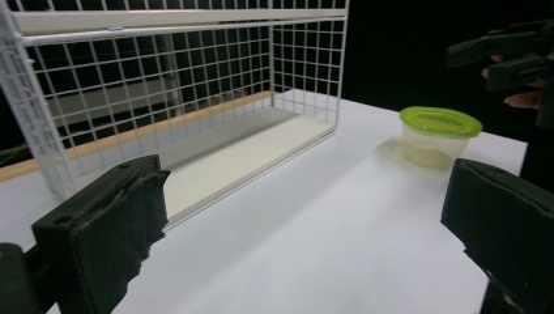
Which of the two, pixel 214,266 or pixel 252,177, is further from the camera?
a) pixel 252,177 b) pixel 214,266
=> a)
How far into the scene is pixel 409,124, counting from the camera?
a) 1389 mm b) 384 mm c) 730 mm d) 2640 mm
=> b)
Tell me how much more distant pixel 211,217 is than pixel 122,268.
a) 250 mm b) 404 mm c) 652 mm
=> a)
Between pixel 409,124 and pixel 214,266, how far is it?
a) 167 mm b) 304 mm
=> b)
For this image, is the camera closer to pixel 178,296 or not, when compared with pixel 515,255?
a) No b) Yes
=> a)
